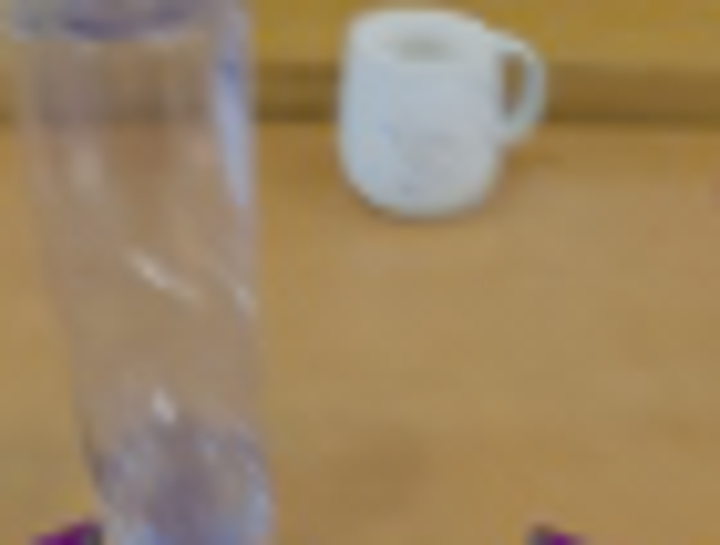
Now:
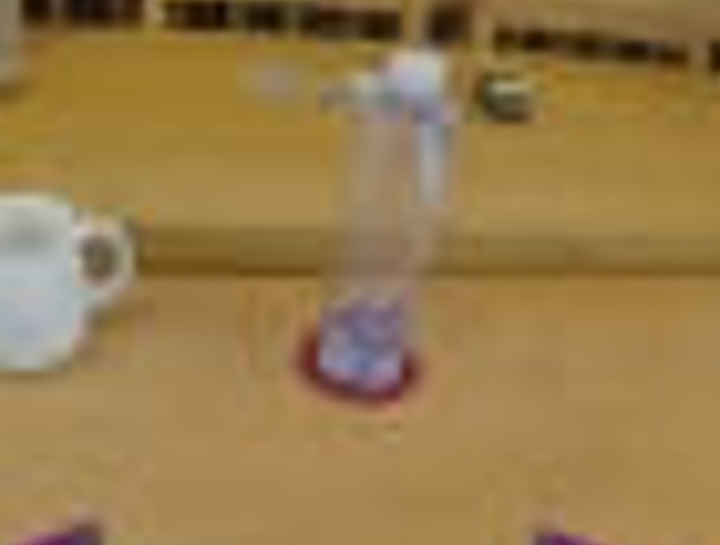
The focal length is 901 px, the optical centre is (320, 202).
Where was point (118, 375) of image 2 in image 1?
[533, 218]
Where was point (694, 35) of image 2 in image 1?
out of view
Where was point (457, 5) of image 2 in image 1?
out of view
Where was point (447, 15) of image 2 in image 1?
out of view
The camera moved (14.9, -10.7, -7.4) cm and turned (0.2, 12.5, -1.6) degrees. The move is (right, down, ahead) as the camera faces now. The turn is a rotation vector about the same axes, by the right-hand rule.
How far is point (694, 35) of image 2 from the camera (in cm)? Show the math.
Same point in image 1: out of view, so can't triangulate
Estimated depth: about 122.9 cm
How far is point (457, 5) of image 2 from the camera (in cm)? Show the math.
Same point in image 1: out of view, so can't triangulate
Estimated depth: about 114.6 cm
